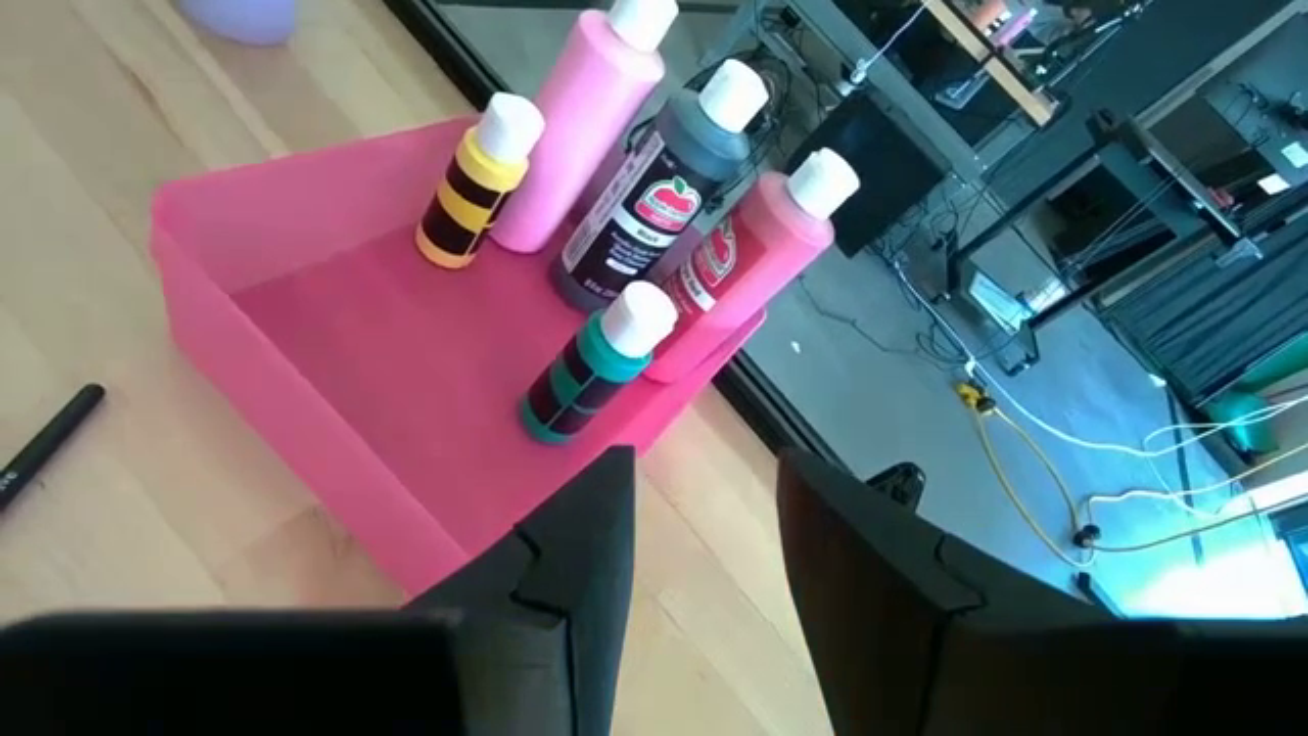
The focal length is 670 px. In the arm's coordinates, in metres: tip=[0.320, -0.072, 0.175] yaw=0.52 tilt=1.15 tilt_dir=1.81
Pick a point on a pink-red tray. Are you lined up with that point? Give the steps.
Pink-red tray: pixel (375, 354)
Spot straight below the gripper: (397, 717)
Offset right in the picture ≈ -0.048 m
Offset up in the picture ≈ 0.149 m
Picture right, in the arm's axes = (cos(yaw), sin(yaw)) = (cos(0.52), sin(0.52)) = (0.868, 0.497)
Picture up, in the arm's axes = (-sin(yaw), cos(yaw)) = (-0.497, 0.868)
Move = offset right × picture right + offset up × picture up = -0.048 × (0.868, 0.497) + 0.149 × (-0.497, 0.868) = (-0.116, 0.105) m
Goal = tip + move = (0.320, -0.072) + (-0.116, 0.105) = (0.204, 0.033) m
Length of the move = √((-0.116)² + 0.105²) = 0.156 m
Lined up (within 0.02 m)? 0.156 ≥ 0.02, so no
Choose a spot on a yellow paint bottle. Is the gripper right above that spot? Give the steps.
Yellow paint bottle: pixel (487, 166)
Spot straight below the gripper: (397, 717)
Offset right in the picture ≈ -0.032 m, ignoring height (the point only appears right of the landing spot because of the viewpoint)
Offset up in the picture ≈ 0.221 m
Picture right, in the arm's axes = (cos(yaw), sin(yaw)) = (cos(0.52), sin(0.52)) = (0.868, 0.497)
Picture up, in the arm's axes = (-sin(yaw), cos(yaw)) = (-0.497, 0.868)
Move = offset right × picture right + offset up × picture up = -0.032 × (0.868, 0.497) + 0.221 × (-0.497, 0.868) = (-0.138, 0.176) m
Goal = tip + move = (0.320, -0.072) + (-0.138, 0.176) = (0.182, 0.104) m
Length of the move = √((-0.138)² + 0.176²) = 0.224 m
Lined up (within 0.02 m)? 0.224 ≥ 0.02, so no
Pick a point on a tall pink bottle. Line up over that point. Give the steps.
Tall pink bottle: pixel (605, 74)
Spot straight below the gripper: (397, 717)
Offset right in the picture ≈ 0.001 m
Offset up in the picture ≈ 0.254 m
Picture right, in the arm's axes = (cos(yaw), sin(yaw)) = (cos(0.52), sin(0.52)) = (0.868, 0.497)
Picture up, in the arm's axes = (-sin(yaw), cos(yaw)) = (-0.497, 0.868)
Move = offset right × picture right + offset up × picture up = 0.001 × (0.868, 0.497) + 0.254 × (-0.497, 0.868) = (-0.125, 0.221) m
Goal = tip + move = (0.320, -0.072) + (-0.125, 0.221) = (0.195, 0.149) m
Length of the move = √((-0.125)² + 0.221²) = 0.254 m
Lined up before moving (within 0.02 m)? 0.254 ≥ 0.02, so no
